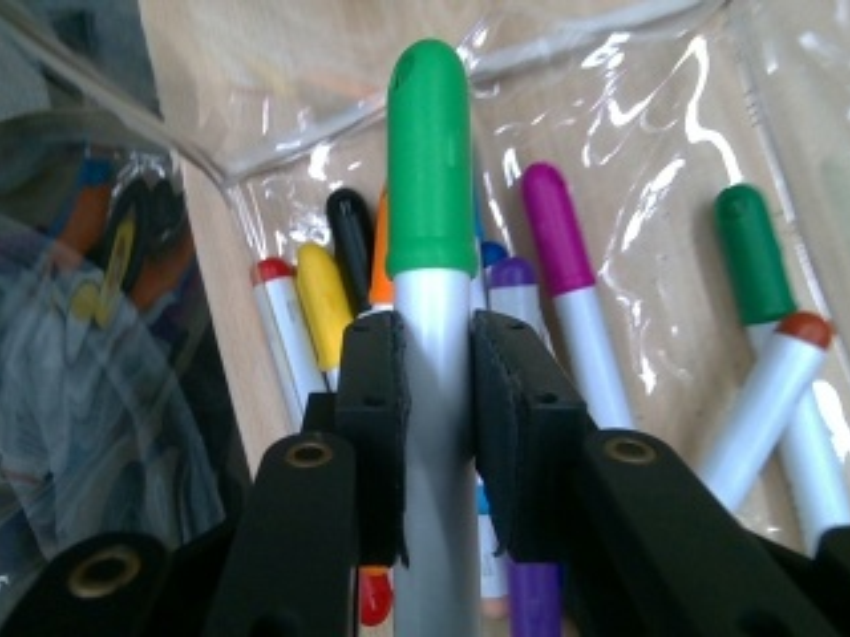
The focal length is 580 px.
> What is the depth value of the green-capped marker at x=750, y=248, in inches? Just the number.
7.5
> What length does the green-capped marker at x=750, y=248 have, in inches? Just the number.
1.8
